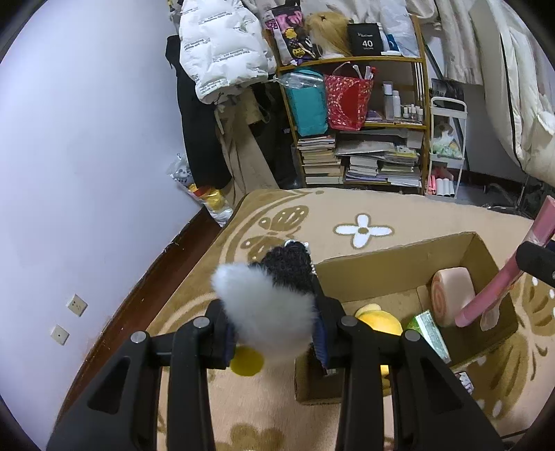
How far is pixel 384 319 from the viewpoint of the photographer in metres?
0.217

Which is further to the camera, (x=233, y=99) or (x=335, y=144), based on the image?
(x=335, y=144)

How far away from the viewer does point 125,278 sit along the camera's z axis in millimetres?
891

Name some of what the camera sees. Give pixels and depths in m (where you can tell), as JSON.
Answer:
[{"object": "pink-and-white roll", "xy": [453, 295]}, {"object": "cluttered bookshelf", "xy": [360, 121], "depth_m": 0.808}, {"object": "white cart", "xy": [445, 149], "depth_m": 0.712}, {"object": "yellow plush", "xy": [377, 320], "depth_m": 0.216}, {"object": "fluffy white-and-black plush toy", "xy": [267, 305], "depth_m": 0.080}, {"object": "open cardboard box", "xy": [392, 271], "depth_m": 0.231}]

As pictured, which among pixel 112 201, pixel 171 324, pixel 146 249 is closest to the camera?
pixel 171 324

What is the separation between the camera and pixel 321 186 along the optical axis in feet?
3.801

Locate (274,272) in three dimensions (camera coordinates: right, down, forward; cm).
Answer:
(0.0, 2.0, 9.3)

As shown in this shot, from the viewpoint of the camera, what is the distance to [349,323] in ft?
0.246

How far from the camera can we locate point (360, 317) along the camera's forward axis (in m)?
0.226

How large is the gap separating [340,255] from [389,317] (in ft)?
0.507

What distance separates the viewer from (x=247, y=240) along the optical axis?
473mm

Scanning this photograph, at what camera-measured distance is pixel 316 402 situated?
122 mm

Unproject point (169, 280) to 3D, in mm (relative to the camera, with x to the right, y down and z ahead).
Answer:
(-595, 304, 1087)

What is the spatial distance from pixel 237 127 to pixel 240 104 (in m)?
0.117

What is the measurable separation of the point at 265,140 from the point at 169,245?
0.796 m

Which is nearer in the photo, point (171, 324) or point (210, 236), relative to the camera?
point (171, 324)

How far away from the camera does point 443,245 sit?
0.199 meters

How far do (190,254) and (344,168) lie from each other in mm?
1009
